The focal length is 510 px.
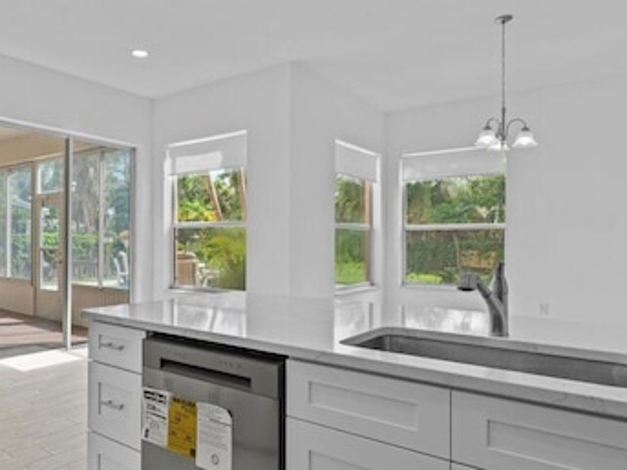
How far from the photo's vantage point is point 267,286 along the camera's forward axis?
469 cm

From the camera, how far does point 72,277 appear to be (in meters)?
5.11

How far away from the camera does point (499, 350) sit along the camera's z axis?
160cm

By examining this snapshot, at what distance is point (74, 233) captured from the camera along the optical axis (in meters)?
5.12

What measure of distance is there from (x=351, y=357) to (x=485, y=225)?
5.05 m

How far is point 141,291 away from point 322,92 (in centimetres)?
291

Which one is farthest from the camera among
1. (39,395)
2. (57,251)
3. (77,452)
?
(57,251)

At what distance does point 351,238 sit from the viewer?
6.02 meters

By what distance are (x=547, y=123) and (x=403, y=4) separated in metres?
2.69

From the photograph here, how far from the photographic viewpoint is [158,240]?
219 inches

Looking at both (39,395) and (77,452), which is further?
(39,395)

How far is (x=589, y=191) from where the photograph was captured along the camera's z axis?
5351mm

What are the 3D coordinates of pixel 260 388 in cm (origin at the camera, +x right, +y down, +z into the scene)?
(-16, 44, 144)

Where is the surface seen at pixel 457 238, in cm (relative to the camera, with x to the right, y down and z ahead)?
(166, 4, 624)

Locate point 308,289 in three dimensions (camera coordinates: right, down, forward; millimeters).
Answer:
(-73, 518, 4829)

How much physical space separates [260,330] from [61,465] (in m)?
1.64

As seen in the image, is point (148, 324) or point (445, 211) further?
point (445, 211)

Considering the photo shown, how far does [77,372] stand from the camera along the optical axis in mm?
4177

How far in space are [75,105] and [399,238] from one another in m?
4.05

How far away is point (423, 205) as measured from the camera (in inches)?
254

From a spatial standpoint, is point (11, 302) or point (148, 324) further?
point (11, 302)

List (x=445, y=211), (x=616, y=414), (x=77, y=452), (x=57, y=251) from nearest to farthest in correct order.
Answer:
(x=616, y=414)
(x=77, y=452)
(x=57, y=251)
(x=445, y=211)

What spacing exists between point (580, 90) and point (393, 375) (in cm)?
512
